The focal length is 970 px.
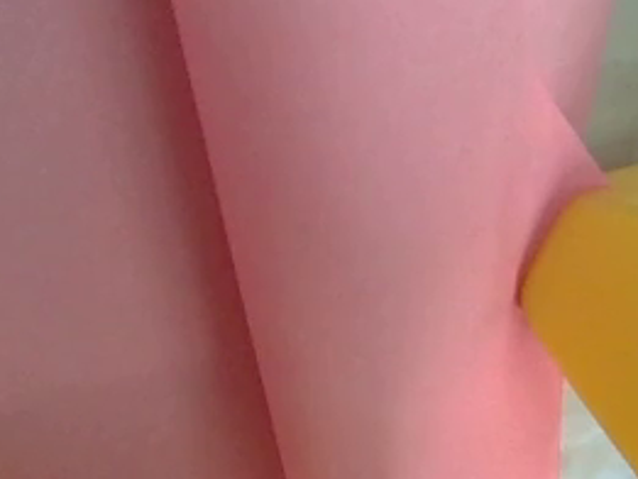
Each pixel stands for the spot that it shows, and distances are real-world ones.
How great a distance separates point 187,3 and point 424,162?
28 mm

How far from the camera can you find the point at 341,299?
0.290ft

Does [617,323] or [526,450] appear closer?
[617,323]

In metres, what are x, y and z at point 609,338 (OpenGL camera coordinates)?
(0.028, -0.010, -0.093)

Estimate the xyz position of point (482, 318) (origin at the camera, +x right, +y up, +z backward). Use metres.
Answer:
(0.017, -0.009, -0.104)

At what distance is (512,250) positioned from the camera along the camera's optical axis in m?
0.105

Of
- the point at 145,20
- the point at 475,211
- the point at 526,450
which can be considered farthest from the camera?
the point at 526,450

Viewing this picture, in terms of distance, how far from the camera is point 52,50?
0.069m

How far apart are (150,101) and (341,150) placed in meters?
0.018

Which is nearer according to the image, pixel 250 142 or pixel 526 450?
pixel 250 142

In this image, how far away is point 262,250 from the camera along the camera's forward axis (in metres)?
0.084

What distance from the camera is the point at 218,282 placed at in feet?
0.272

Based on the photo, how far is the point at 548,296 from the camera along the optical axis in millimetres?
103

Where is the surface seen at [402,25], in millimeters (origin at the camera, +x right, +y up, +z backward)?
(7, 18, -84)

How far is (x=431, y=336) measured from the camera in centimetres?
9.7

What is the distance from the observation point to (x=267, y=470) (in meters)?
0.092

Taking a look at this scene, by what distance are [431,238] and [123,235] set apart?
32mm

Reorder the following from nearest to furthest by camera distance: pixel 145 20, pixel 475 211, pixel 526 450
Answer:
pixel 145 20
pixel 475 211
pixel 526 450

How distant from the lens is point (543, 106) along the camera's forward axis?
10.4cm
